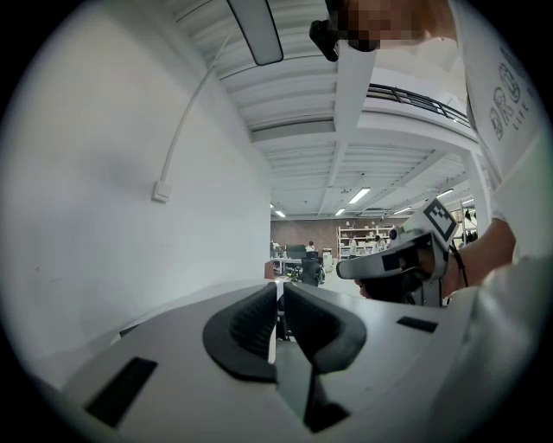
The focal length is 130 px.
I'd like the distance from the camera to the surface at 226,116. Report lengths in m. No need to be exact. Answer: 1.04 m
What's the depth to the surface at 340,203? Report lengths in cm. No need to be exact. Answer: 427 cm
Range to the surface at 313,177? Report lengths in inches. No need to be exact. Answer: 115 in
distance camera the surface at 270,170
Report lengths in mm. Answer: 2480 mm
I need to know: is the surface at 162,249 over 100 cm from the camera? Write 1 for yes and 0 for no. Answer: 0
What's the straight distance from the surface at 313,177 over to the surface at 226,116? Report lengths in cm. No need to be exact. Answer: 232 cm
